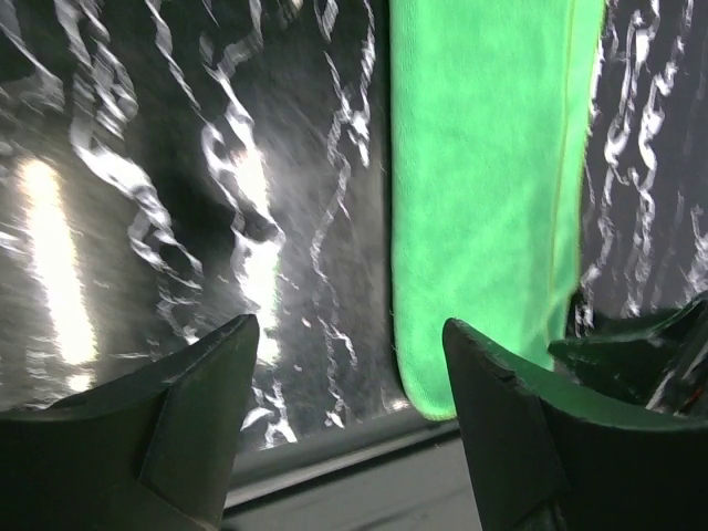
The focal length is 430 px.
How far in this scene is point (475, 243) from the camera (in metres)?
0.288

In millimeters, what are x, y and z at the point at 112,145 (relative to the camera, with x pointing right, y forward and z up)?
(-112, 197, 57)

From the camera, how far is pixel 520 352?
34.2 centimetres

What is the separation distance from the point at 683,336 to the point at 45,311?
0.341 meters

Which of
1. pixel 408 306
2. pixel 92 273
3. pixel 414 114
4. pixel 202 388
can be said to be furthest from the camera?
pixel 408 306

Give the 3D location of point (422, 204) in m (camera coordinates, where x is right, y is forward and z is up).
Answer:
(0.041, 0.267, 0.041)

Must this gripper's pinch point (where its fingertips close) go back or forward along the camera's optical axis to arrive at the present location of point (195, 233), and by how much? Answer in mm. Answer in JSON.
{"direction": "forward", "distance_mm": 73}

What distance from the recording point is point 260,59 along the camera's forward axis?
213 mm

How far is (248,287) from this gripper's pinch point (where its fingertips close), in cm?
11.0

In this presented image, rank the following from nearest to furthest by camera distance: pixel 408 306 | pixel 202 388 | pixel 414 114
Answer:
pixel 202 388 → pixel 414 114 → pixel 408 306

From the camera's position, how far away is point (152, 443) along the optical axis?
0.225ft

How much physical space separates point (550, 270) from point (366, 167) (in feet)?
0.585

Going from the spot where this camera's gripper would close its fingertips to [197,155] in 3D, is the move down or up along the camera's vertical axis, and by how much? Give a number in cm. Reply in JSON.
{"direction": "up", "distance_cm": 7.6}

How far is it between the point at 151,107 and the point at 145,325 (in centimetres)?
10.9

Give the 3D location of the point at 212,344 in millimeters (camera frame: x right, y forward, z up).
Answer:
(-36, 109, -19)

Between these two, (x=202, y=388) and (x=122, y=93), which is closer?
(x=202, y=388)

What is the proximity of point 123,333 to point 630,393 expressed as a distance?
0.306 m

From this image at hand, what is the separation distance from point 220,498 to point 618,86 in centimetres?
37.0

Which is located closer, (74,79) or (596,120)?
(74,79)

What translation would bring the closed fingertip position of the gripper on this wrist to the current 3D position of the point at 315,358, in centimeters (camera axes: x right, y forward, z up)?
(-2.3, 12.3, -3.7)

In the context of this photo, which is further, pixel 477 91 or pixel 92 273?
pixel 477 91

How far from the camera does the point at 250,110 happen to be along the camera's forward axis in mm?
218

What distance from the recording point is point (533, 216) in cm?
31.3

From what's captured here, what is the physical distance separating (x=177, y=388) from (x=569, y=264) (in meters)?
0.328

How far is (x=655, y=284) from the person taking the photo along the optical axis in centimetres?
40.8

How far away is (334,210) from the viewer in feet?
0.824

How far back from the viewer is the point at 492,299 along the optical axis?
1.017 feet
